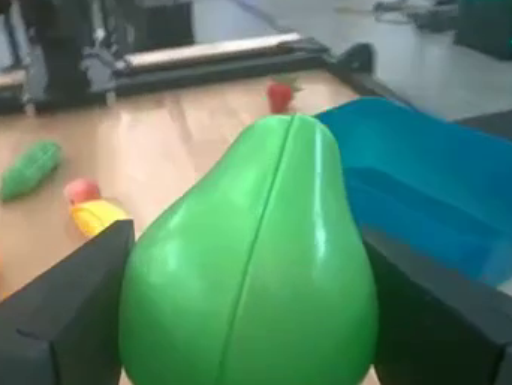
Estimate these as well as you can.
In the camera view, is neither 'the gripper is right of the blue tupperware at (466, 193)' nor 'the blue tupperware at (466, 193) is left of the gripper' false? no
Suppose a depth sensor read the blue tupperware at (466, 193) as exactly as far away as the green pear at (249, 328), and the reading for the green pear at (249, 328) was accurate. Was the reading for the blue tupperware at (466, 193) too low or too high? too low
With focus locked on the green pear at (249, 328), does the blue tupperware at (466, 193) sit in front of the focus or behind the focus? behind the focus
Suppose the frame gets spun around a half turn. Would the green pear at (249, 328) then be to the left or right of the blue tupperware at (466, 193)? right
